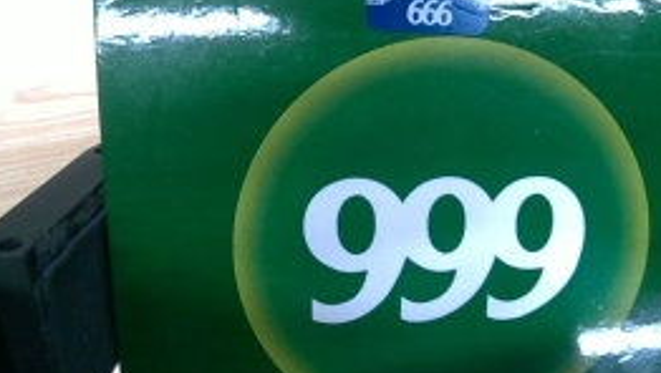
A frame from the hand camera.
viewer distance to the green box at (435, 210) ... 7 cm.
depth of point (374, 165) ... 7 cm.
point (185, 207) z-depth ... 7 cm.
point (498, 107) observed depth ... 7 cm.
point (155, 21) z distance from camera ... 7 cm.
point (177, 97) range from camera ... 7 cm.
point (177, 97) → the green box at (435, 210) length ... 4 cm.
